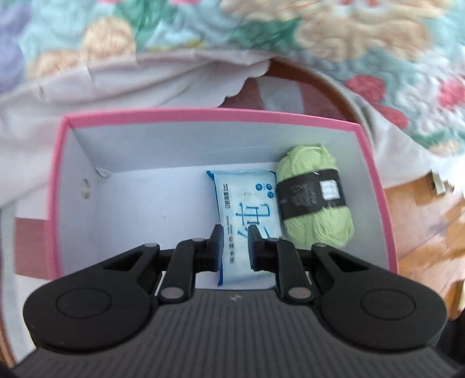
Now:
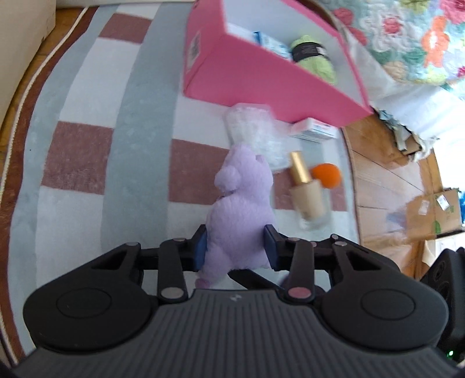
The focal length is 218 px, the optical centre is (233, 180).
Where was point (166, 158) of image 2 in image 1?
out of view
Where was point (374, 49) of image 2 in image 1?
[418, 132]
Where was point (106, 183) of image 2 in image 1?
out of view
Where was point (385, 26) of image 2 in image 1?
[440, 96]
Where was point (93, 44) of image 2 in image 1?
[15, 288]
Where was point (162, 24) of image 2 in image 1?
hidden
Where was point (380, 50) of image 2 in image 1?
[428, 133]
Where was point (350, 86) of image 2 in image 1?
[375, 243]
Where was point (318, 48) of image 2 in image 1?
[322, 188]
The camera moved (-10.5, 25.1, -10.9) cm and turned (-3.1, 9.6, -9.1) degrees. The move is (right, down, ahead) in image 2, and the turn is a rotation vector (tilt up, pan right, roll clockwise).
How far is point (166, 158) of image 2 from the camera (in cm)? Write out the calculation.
Match in image 1: out of view, so can't triangulate
Estimated depth ≈ 21.5 cm
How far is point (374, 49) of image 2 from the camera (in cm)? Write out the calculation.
Match in image 1: (418, 132)
Lens distortion: too large to triangulate
Estimated depth ≈ 33.8 cm
